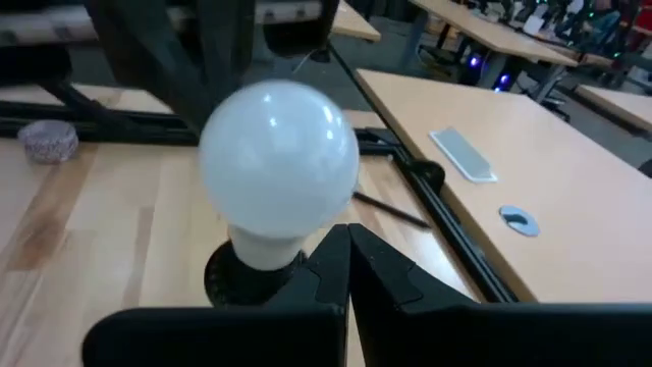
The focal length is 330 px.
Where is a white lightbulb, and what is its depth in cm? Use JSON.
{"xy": [279, 153], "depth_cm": 9.9}
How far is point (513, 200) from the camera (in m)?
0.646
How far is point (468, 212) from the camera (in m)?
0.581
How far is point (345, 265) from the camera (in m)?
0.075
